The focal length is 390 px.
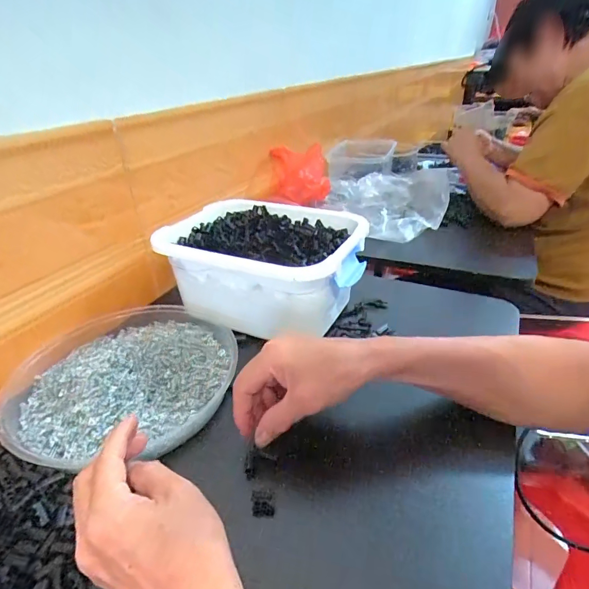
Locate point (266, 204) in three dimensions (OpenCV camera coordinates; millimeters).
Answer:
(-42, -136, 593)

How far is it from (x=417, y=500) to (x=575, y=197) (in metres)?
0.711

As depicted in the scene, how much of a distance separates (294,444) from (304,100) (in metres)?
0.805

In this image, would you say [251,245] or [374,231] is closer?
[251,245]

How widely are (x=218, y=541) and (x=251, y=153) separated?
0.690m

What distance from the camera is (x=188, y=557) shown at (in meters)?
0.234

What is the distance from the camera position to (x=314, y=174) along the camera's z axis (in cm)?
83.1

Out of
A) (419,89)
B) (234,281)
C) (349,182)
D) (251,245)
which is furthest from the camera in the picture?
(419,89)

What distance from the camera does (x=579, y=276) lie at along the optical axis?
0.876m

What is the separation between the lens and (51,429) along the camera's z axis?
380 mm

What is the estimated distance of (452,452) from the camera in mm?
377

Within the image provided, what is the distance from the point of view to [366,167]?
105.0cm

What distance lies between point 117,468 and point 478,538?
309 mm

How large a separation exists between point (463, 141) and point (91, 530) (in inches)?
42.68

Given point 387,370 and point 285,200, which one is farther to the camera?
point 285,200

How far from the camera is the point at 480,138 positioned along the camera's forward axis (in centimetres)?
103.4

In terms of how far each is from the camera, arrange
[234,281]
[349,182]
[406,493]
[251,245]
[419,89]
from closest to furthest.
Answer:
[406,493]
[234,281]
[251,245]
[349,182]
[419,89]

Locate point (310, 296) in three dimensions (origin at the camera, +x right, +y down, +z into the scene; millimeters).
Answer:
(18, 2, 443)

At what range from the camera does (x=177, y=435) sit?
375 mm

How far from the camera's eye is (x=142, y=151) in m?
0.538

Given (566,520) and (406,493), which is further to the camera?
(566,520)

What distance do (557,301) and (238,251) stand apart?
0.770 meters

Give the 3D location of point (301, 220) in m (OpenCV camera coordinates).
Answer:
(0.010, -0.109, 0.577)
